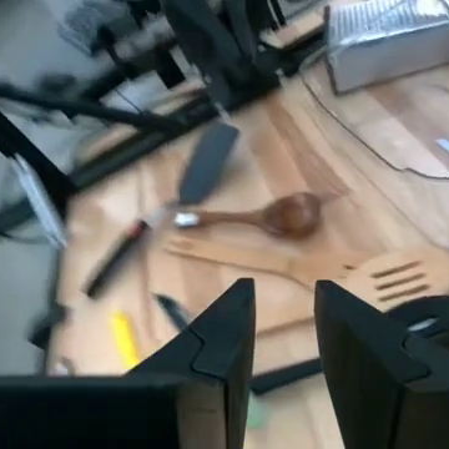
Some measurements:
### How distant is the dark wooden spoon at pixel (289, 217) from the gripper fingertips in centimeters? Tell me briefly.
Roughly 33.7cm.

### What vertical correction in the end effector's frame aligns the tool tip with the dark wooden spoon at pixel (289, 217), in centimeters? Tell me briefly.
The gripper should go 9.1cm down.

